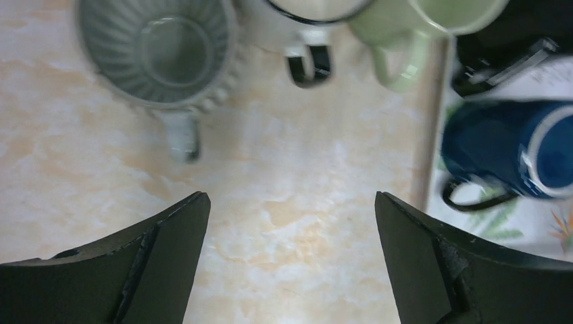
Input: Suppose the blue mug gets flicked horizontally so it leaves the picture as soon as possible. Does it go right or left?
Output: right
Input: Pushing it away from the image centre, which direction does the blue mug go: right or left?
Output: right
